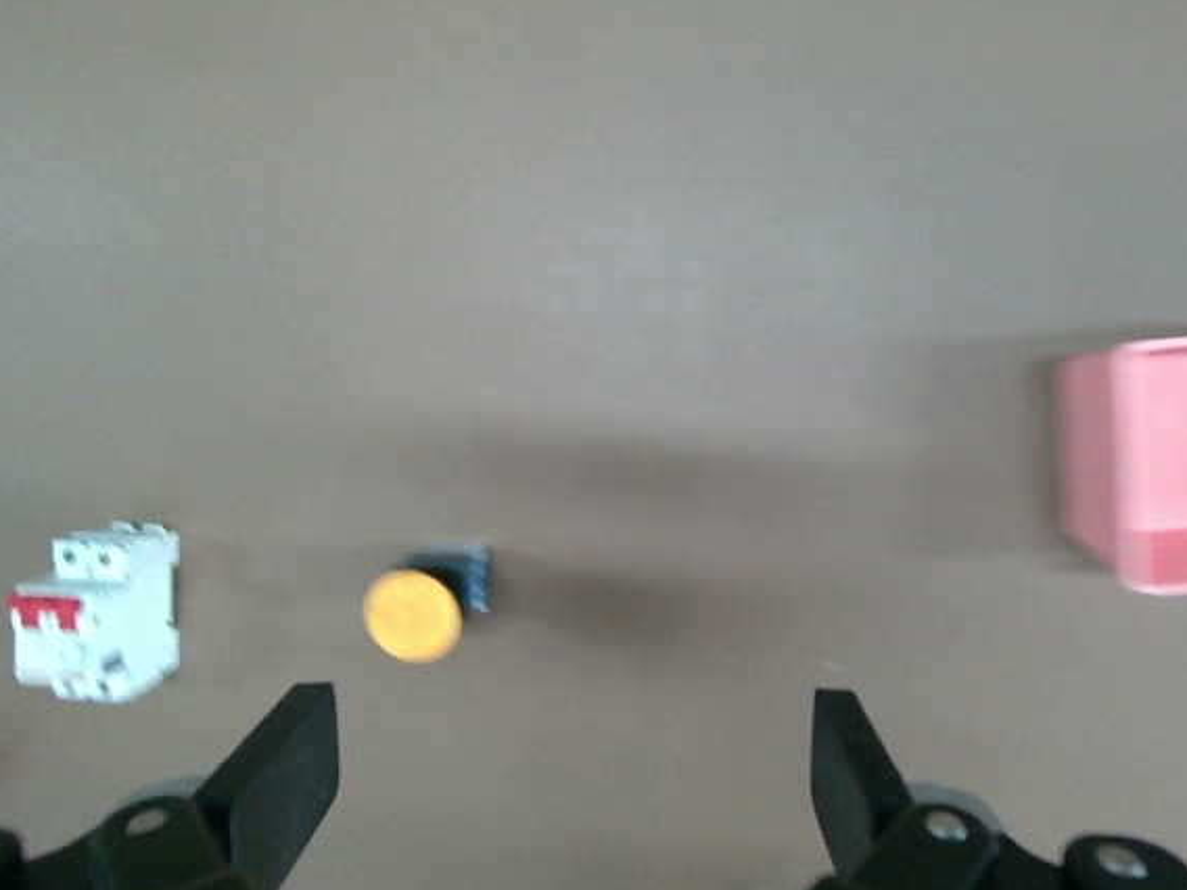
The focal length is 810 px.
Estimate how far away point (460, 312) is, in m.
0.41
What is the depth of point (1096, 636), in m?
0.41
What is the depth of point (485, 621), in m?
0.42
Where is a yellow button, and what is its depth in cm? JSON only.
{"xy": [410, 611], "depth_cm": 34.6}
